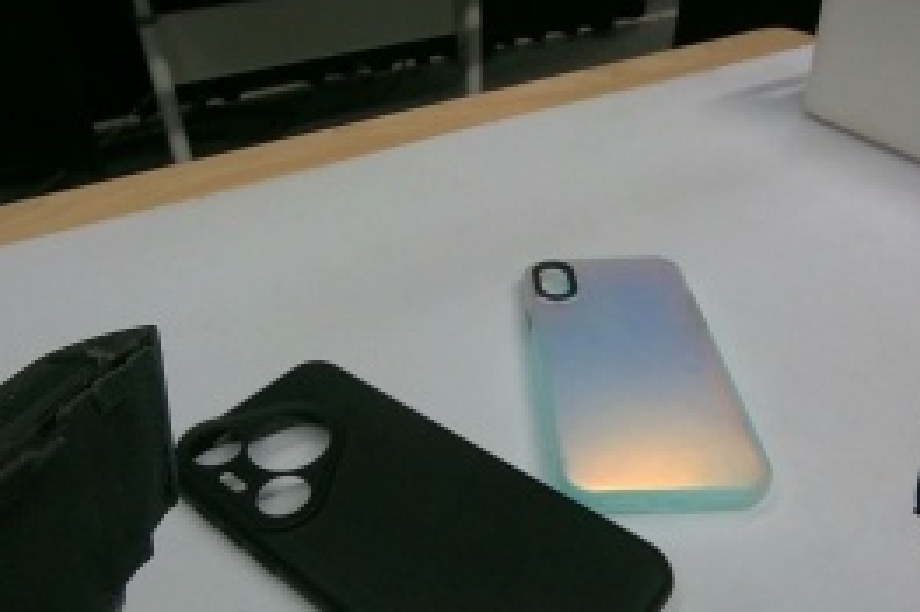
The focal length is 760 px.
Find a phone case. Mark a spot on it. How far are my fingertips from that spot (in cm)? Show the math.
Where the fingertips would meet: pixel (545, 376), depth ~ 11.2 cm
Phone case: pixel (648, 431), depth ~ 26.9 cm
Ahead = object depth - fingertip depth = 26.9 - 11.2 = 15.7 cm
Right of the fingertips ~ 5.2 cm
Down from the fingertips ~ 2.9 cm
Total distance = sqrt(ahead**2 + right**2 + down**2) = sqrt(15.7**2 + 5.2**2 + 2.9**2) = 16.8 cm
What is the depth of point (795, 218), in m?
0.407
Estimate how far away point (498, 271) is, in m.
0.367
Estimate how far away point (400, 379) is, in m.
0.306
